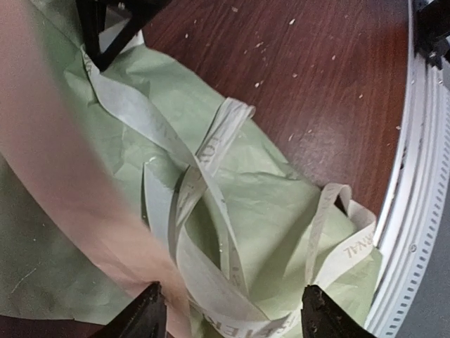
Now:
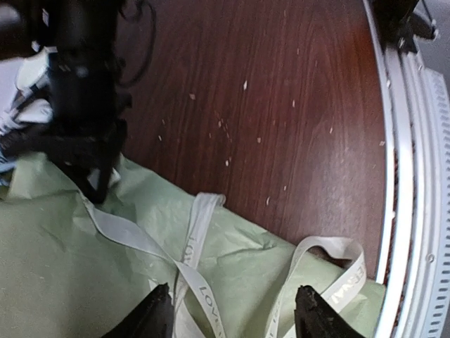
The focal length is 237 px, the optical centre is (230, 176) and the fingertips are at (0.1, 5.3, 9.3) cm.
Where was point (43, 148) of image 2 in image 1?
out of view
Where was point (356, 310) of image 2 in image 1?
[365, 270]
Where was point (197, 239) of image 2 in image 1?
[222, 141]
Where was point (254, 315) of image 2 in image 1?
[275, 252]
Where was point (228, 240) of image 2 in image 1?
[251, 157]
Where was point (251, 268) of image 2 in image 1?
[274, 195]
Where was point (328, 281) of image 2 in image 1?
[346, 232]
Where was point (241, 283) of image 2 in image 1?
[261, 209]
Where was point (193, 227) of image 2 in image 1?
[218, 127]
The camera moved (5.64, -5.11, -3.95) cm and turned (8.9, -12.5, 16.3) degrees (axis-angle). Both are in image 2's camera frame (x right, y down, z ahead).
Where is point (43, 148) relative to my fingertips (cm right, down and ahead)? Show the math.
Same point in image 1: out of view, so can't triangulate
Depth by eye ~ 13.4 cm
Right of the camera ~ -13.5 cm
Down from the camera ~ -2.0 cm
Offset = (right, down, depth) - fingertips = (-13.5, -2.0, 13.4) - (0.1, 5.3, 9.3) = (-13.6, -7.3, 4.1) cm
Between the fingers? no
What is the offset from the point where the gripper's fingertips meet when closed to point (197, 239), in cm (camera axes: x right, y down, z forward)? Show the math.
Same point in image 1: (222, 141)
Lens distortion: small
With the camera's turn undone = (222, 141) rotated by (-8.9, 12.5, -16.3) degrees = (269, 174)
Disparity in x = 269 - 197 = 72 px
Pixels from centre = 269 - 230 = 39 px
Depth = (focal length * move right - pixels from centre * move ahead) / disparity = (237 * 5.64 - 39 * (-3.95)) / 72 = (1336.68 - (-154.05)) / 72 = 1490.73 / 72 = 20.7 cm
Right of the camera ~ -3.0 cm
Down from the camera ~ 5.7 cm
Offset = (right, down, depth) - fingertips = (-3.0, 5.7, 20.7) - (0.1, 5.3, 9.3) = (-3.1, 0.4, 11.4) cm
Between the fingers? no
